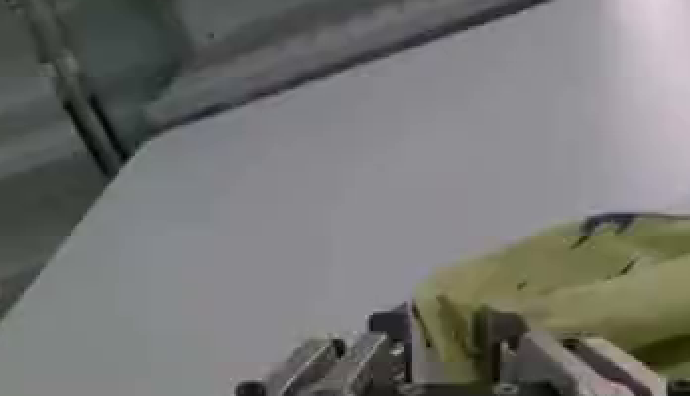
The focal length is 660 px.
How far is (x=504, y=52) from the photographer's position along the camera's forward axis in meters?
0.564

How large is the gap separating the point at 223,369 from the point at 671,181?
235mm

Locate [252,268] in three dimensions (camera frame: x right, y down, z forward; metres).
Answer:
(-0.053, 0.041, 0.393)

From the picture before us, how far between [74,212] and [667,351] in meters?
1.614

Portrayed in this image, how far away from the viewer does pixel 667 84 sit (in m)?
0.398

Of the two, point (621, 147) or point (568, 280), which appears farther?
point (621, 147)

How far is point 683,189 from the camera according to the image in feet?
0.986

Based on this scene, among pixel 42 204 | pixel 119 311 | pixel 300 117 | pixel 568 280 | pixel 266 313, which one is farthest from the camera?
pixel 42 204

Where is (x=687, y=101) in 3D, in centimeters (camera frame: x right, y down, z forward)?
(20.3, -5.7, 36.9)

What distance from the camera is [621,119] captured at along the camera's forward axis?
380 millimetres

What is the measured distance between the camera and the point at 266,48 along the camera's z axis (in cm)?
123.8

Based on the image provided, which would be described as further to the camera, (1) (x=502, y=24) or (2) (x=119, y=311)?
(1) (x=502, y=24)

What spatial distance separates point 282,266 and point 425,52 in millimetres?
344

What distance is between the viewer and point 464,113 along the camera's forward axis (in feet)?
1.563

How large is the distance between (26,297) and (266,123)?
0.250 metres

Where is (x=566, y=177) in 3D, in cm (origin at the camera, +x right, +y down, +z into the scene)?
(12.1, -1.1, 34.9)

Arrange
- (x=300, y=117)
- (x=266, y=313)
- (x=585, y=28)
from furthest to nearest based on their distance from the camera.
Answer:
(x=300, y=117)
(x=585, y=28)
(x=266, y=313)

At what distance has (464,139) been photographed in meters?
0.436

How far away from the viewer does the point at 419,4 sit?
1.122 metres

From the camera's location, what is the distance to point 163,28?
139.8 cm

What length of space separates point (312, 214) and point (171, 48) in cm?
108.1

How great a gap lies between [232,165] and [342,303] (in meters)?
0.264
